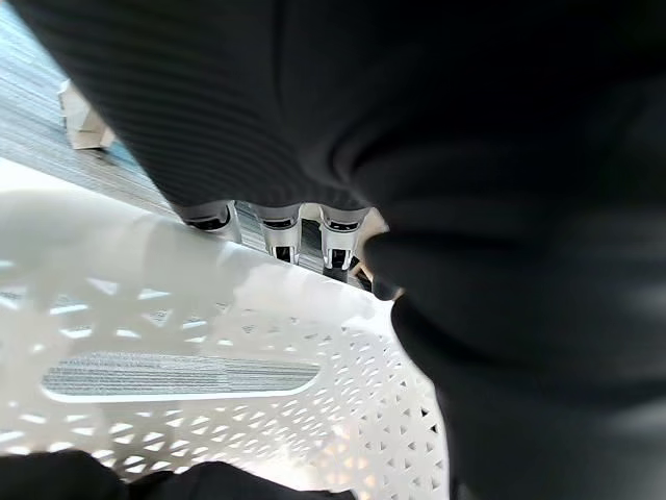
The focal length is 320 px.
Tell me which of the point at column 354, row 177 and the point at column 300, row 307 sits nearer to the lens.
The point at column 354, row 177 sits closer.

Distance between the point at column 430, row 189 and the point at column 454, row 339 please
Estimated: 3.3 cm.

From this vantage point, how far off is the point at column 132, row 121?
The point at column 132, row 121 sits about 6.6 cm away.

